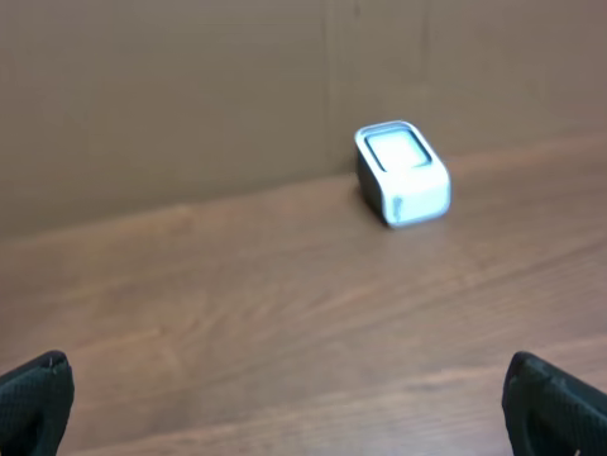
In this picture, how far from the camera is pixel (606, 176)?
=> 58.5 centimetres.
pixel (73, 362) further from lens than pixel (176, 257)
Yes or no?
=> No.
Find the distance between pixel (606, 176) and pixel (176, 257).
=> 59.4 centimetres.
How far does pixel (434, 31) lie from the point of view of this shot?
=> 57.4 centimetres.
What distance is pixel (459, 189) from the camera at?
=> 59.2 centimetres.
